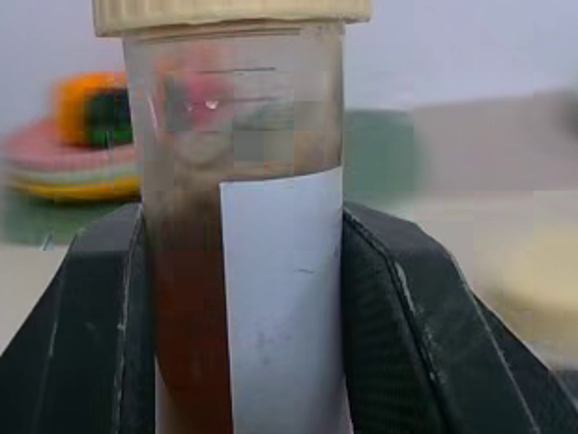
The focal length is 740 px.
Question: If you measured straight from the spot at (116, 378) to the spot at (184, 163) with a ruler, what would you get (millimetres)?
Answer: approx 27 millimetres

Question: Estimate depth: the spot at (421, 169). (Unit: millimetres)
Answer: The spot at (421, 169) sits about 537 millimetres away.

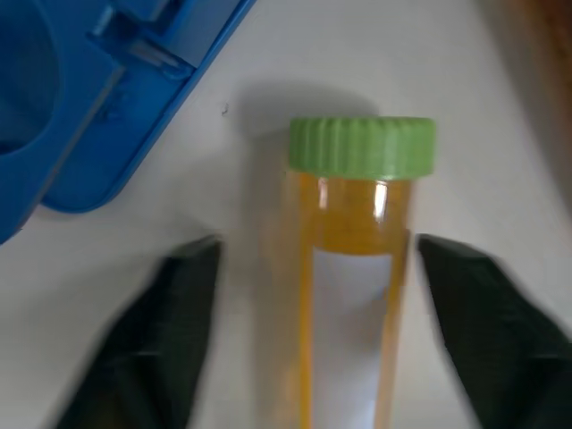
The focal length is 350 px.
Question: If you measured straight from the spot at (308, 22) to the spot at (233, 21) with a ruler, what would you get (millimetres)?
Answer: approx 19 millimetres

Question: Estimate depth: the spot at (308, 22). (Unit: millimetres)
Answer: The spot at (308, 22) sits about 91 millimetres away.

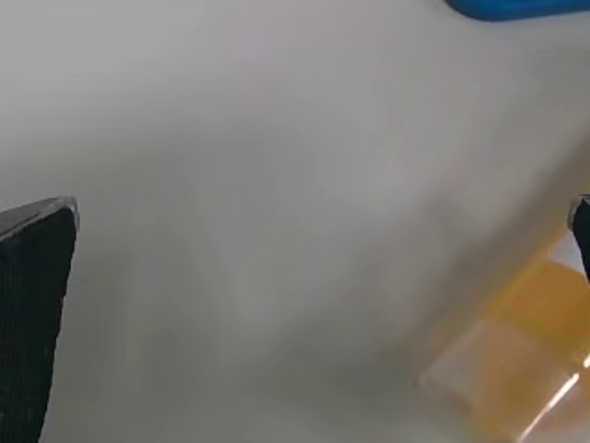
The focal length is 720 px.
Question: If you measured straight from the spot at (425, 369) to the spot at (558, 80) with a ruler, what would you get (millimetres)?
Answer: approx 87 millimetres

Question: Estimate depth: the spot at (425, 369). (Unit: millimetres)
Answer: The spot at (425, 369) sits about 151 millimetres away.

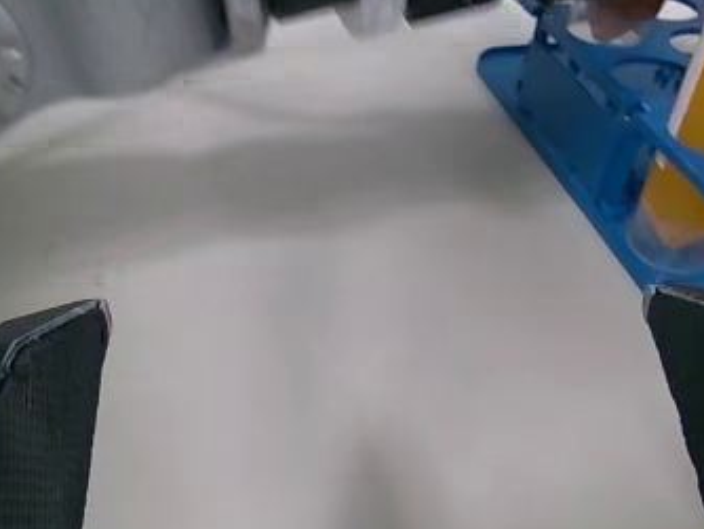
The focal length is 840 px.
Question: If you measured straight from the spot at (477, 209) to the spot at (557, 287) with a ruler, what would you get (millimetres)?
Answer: approx 43 millimetres

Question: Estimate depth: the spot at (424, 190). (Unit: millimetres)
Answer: The spot at (424, 190) sits about 288 millimetres away.

